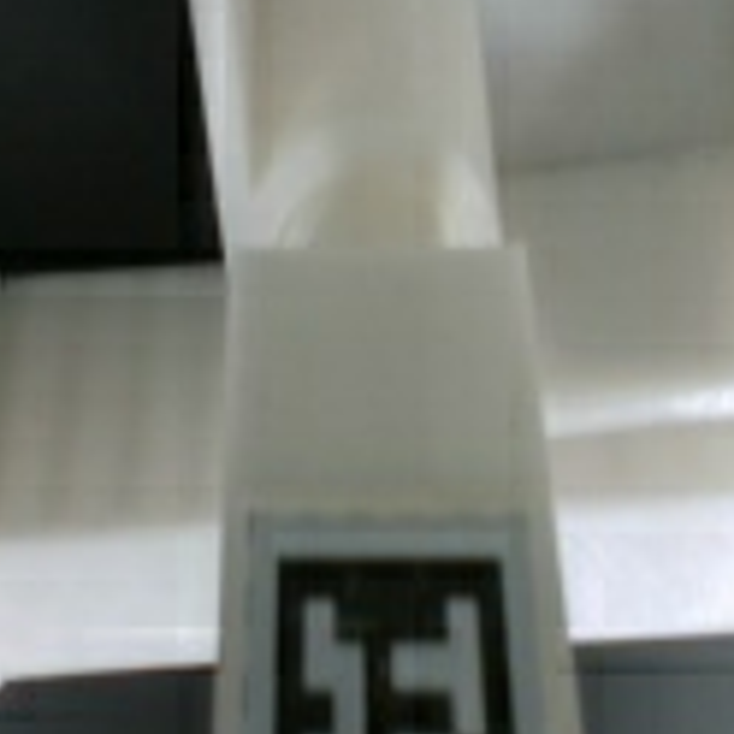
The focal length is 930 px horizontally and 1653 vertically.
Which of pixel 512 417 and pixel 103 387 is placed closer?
pixel 512 417

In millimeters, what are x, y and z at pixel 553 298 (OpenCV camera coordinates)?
(27, -6, 138)

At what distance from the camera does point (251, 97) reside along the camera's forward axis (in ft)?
0.372

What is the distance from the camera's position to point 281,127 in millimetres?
112

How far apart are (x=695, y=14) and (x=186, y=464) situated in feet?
0.265

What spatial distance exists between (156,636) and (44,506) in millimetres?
21

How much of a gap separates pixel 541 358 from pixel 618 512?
1.7 cm

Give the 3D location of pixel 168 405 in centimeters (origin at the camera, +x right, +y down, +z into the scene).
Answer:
(-3.0, 0.3, 13.9)

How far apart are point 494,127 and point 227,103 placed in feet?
0.154

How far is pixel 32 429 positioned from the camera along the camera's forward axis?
0.138m

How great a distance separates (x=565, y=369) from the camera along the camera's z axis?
0.435 feet

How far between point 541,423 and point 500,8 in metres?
0.049

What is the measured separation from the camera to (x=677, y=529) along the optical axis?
13.9 centimetres

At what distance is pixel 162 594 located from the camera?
0.454ft

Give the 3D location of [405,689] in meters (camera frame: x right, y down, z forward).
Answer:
(0.003, 0.016, 0.082)

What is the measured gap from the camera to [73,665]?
5.66 inches

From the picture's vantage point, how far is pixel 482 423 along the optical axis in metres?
0.093

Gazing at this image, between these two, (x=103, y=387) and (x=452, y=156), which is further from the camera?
(x=103, y=387)

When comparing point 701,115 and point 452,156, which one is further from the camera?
point 701,115

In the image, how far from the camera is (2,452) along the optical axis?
13.7cm
